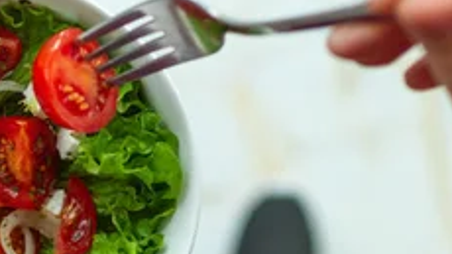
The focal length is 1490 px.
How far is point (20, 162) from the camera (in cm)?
61.1
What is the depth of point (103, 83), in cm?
58.1
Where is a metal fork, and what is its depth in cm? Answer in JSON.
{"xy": [207, 32], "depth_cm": 53.0}
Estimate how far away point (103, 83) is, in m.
0.58
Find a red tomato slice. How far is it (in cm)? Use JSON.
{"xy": [73, 85], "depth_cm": 58.5}
